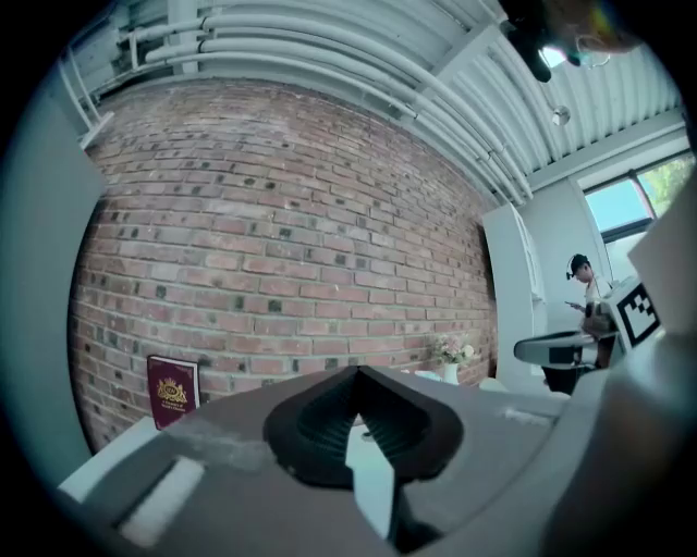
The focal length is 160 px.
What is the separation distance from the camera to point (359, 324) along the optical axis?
1.798ft

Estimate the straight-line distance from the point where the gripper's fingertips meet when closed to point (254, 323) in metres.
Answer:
0.424

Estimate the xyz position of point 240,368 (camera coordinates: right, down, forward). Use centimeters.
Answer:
(-31.3, 24.2, 37.7)

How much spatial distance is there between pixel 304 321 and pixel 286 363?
136mm

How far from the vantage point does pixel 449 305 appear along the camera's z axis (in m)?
0.757

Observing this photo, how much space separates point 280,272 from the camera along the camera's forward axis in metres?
0.472

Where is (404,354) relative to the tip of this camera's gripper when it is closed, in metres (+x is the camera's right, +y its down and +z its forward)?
(0.198, 0.231, 0.491)

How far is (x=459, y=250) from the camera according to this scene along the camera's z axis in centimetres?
88.2

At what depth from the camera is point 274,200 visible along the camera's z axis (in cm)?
49.6

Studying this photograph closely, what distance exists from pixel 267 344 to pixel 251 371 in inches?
3.69

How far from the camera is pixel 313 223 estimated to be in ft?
1.771

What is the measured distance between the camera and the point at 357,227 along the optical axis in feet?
2.002

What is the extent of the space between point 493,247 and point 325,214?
1.152 meters

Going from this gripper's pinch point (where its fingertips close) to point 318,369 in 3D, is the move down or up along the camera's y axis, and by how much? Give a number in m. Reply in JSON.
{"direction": "down", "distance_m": 0.216}

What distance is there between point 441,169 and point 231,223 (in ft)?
4.564

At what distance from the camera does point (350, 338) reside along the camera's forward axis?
525 mm

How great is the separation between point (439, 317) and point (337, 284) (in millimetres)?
517

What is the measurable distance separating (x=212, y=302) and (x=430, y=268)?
85.4 centimetres

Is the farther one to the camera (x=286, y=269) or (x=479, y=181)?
(x=479, y=181)

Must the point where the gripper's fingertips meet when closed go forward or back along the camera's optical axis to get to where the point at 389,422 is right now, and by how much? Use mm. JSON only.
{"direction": "back", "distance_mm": 36}

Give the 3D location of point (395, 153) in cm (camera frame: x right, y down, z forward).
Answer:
(25.9, -76.3, 81.6)

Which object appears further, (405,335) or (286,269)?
(405,335)

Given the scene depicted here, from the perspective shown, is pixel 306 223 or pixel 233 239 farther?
pixel 306 223

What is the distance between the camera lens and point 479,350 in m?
0.832

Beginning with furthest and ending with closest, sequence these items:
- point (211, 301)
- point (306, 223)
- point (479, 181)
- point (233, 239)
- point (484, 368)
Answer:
point (479, 181)
point (484, 368)
point (306, 223)
point (233, 239)
point (211, 301)

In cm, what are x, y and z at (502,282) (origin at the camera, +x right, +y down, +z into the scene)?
(99.6, 0.3, 86.8)

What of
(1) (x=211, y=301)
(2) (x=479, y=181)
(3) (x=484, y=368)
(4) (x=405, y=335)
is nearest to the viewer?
(1) (x=211, y=301)
